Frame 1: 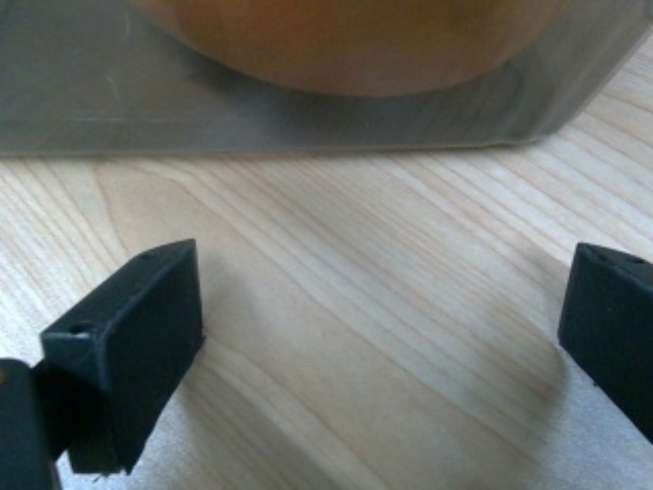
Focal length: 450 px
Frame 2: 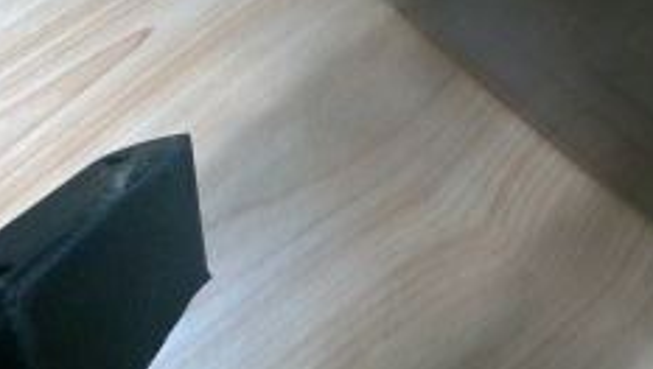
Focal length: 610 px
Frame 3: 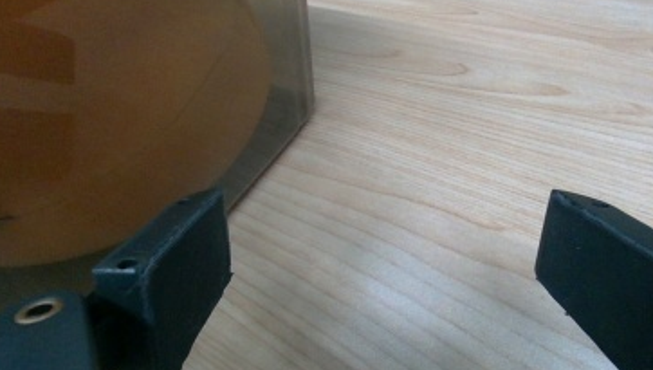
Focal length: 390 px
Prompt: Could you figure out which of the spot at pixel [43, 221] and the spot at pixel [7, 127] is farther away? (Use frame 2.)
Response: The spot at pixel [7, 127]

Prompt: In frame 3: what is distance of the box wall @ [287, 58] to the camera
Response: 16.9 cm

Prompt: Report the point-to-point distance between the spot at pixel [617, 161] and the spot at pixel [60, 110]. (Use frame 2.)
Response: 14.5 cm

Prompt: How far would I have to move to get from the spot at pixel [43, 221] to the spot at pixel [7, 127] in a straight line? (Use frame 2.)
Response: 11.5 cm

